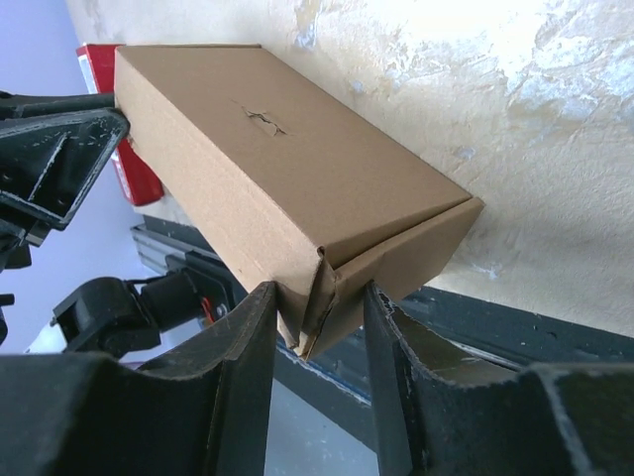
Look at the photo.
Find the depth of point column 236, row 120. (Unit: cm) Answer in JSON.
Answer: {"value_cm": 16.7}
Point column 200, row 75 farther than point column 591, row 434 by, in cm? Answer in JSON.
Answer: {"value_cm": 16.4}
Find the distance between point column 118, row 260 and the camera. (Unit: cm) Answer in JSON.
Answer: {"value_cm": 72.4}
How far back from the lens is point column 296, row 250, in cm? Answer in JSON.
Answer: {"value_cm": 12.4}
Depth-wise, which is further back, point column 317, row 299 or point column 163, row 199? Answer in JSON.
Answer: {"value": "point column 163, row 199"}
